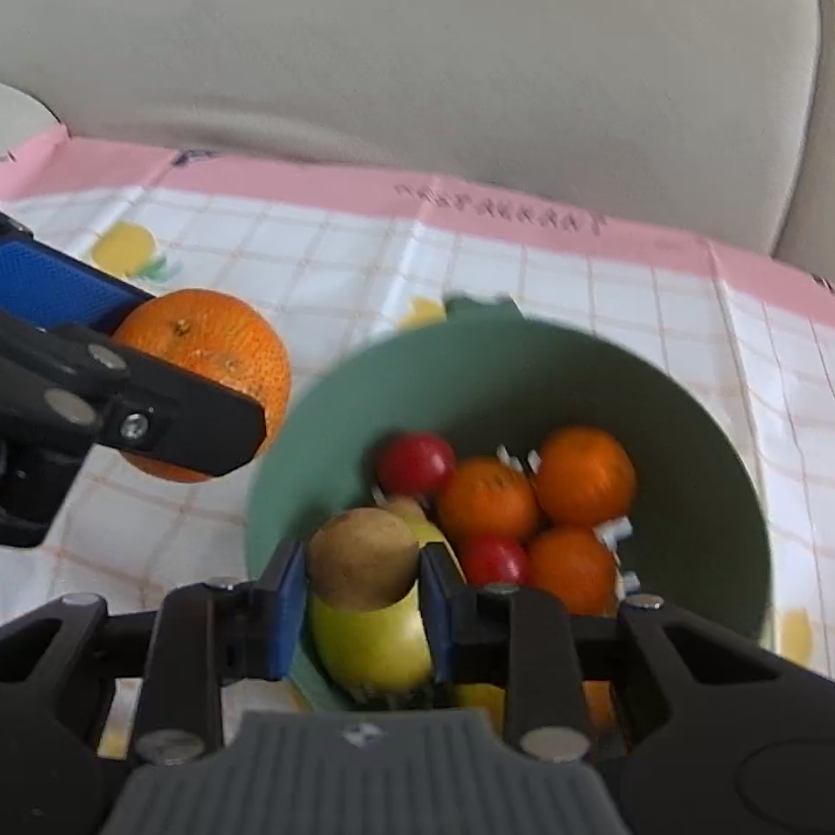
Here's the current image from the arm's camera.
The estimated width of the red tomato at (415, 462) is 3.5 centimeters.
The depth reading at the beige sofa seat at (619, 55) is 46.8 centimeters.
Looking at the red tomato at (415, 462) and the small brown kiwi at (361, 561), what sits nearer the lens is the small brown kiwi.
